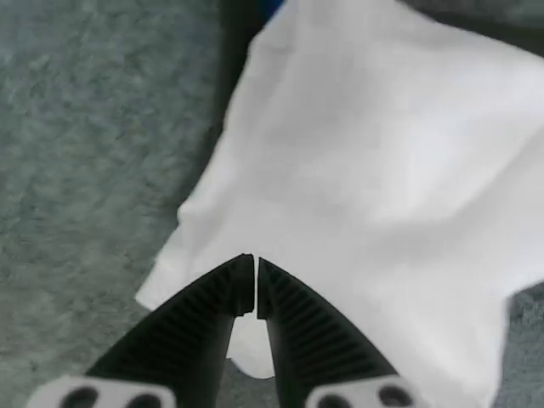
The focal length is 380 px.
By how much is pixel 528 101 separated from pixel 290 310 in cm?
15.5

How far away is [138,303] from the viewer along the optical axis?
222 millimetres

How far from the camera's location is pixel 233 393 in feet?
0.77

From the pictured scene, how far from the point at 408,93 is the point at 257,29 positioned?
79mm

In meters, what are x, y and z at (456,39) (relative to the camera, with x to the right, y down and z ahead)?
(0.080, -0.075, 0.175)

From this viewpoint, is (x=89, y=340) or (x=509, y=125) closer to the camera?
(x=509, y=125)

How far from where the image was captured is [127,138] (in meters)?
0.20

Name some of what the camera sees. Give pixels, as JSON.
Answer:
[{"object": "white shirt", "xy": [374, 170]}]

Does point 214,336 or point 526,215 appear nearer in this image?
point 214,336

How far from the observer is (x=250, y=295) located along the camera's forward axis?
0.409 feet

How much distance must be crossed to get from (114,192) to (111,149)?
2.3cm

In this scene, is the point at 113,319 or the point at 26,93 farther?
the point at 113,319

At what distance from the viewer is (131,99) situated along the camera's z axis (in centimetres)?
19.7

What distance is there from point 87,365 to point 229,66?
195mm

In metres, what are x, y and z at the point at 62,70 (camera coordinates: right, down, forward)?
(-0.110, -0.068, 0.195)

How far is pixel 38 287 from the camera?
0.22 meters

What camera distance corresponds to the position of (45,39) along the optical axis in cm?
19.1

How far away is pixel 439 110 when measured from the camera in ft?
0.59
